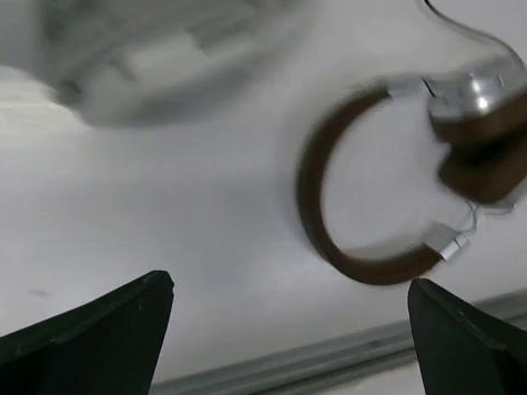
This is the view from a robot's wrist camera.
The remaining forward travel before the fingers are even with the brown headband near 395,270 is 12.0cm.
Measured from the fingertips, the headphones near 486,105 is 22.6cm away.
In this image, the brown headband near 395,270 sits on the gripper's right.
